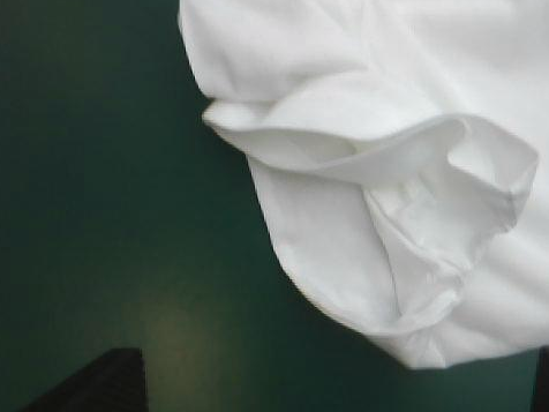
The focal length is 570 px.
The separation between the fingertips and the cloth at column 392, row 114 measures 0.150 m.
